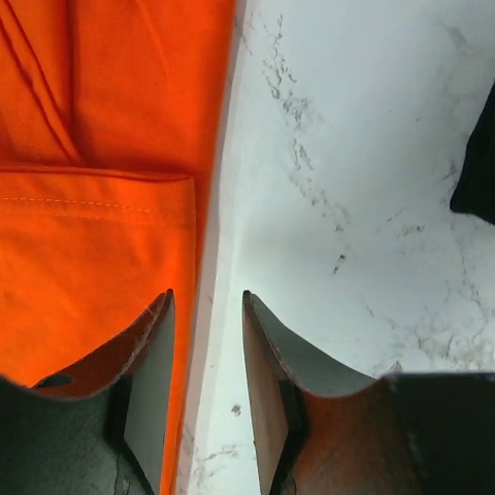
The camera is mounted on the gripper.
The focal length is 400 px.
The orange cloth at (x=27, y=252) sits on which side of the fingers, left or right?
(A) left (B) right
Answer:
(A)
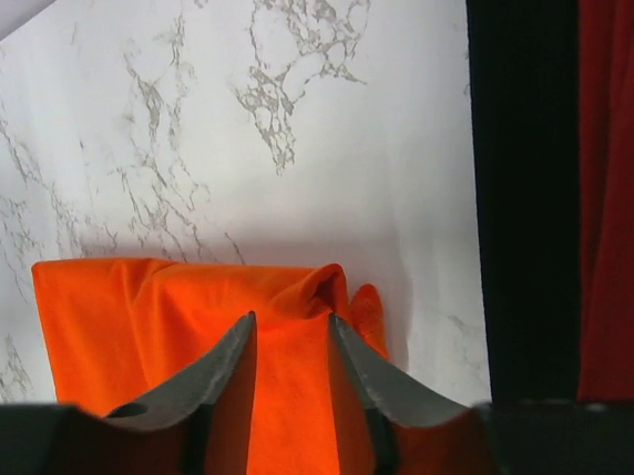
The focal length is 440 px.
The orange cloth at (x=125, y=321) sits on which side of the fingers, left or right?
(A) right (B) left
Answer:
(B)
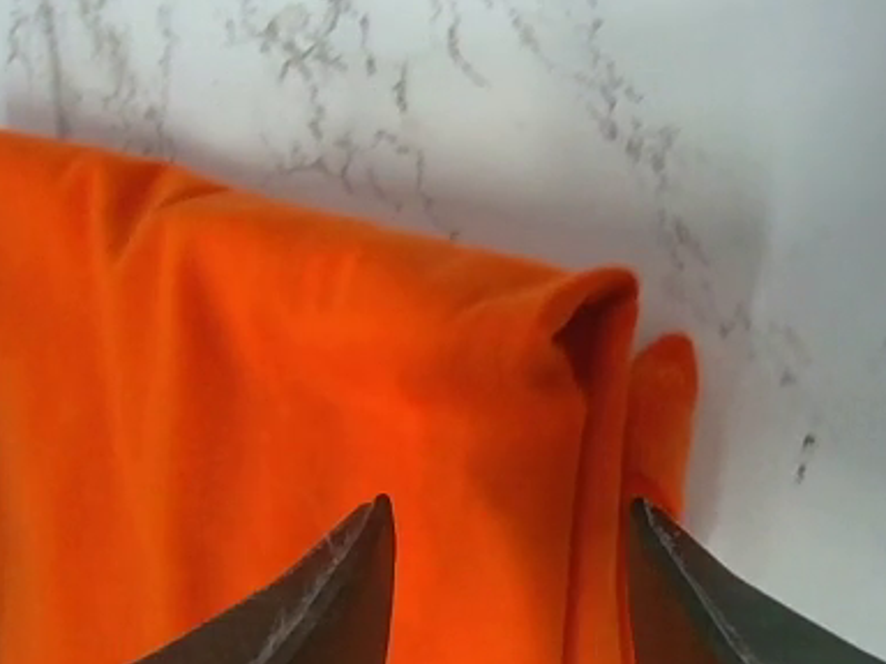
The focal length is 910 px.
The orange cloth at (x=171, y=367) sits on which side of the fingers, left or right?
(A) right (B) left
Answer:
(B)
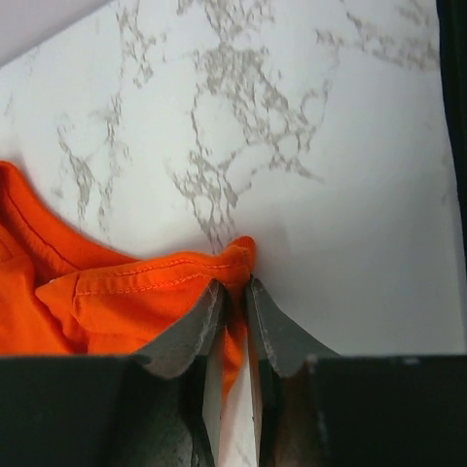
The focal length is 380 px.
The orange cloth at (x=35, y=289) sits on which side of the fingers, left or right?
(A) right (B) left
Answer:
(B)
